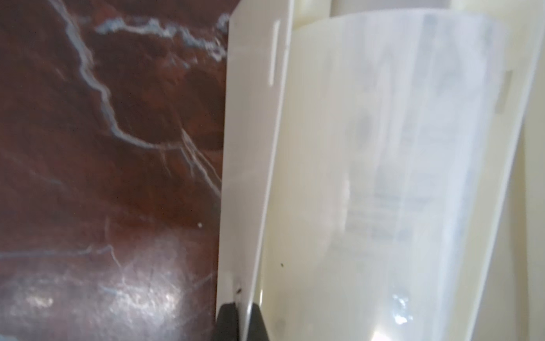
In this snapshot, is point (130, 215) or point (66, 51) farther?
point (130, 215)

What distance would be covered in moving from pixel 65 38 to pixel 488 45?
138 millimetres

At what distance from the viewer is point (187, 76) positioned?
0.358ft

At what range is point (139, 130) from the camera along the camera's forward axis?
4.07 inches

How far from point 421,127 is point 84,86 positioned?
116 millimetres

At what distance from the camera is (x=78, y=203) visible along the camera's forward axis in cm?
9.7

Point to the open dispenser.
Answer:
(252, 138)

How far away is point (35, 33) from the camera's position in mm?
82

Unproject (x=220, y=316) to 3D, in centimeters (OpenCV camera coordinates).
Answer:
(-1.8, 4.5, 8.6)

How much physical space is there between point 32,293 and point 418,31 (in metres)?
0.159

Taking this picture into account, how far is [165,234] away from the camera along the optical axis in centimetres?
11.6

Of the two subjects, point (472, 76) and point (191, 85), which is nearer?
point (472, 76)

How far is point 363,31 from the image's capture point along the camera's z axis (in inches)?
3.07

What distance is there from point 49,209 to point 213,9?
0.101 m

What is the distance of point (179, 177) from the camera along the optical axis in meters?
0.115

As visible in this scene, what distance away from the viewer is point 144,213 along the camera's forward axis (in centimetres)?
11.0

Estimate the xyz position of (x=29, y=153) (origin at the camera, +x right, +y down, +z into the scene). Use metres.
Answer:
(-0.090, -0.006, 0.086)
